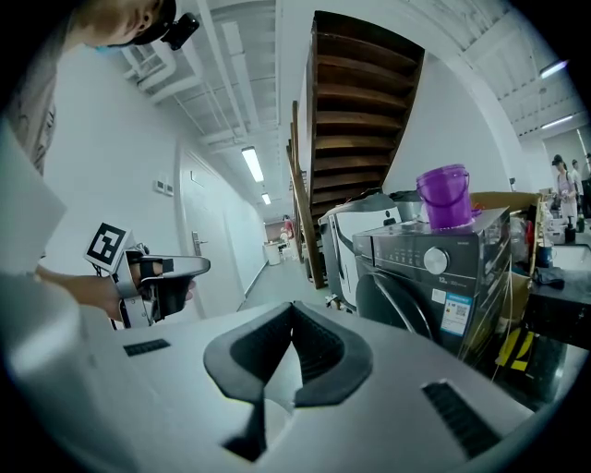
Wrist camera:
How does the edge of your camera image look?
The corners are dark and the view is curved, as with a fisheye lens.
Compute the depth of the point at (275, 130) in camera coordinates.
6.2 feet
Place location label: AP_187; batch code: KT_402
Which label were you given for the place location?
AP_187
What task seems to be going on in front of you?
Someone seems to be operating hand-held grippers near a washing machine, but the exact task isn't clear.
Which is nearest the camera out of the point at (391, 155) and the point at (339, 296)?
The point at (339, 296)
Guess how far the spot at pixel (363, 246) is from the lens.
2.0 feet
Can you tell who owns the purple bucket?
No, I can't tell from the photo who owns the purple bucket.
